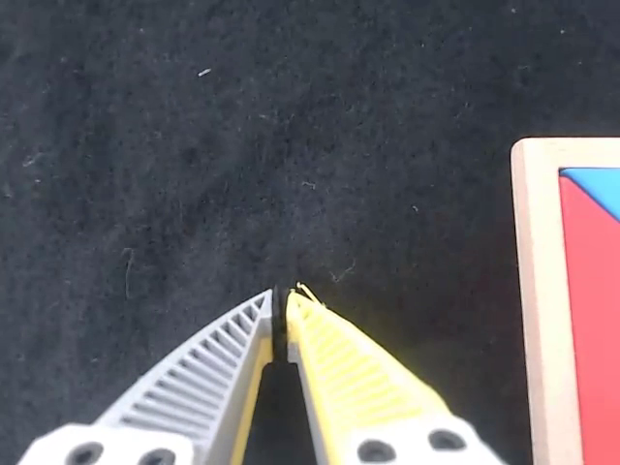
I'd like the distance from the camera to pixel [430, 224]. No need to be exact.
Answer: About 0.14 metres.
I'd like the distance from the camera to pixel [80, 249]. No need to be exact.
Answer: About 0.14 metres.
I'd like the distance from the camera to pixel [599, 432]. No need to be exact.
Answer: About 0.12 metres.
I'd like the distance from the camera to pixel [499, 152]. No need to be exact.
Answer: About 0.14 metres.
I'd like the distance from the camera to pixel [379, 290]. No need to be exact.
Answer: About 0.14 metres.
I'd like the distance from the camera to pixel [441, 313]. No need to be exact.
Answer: About 0.13 metres.
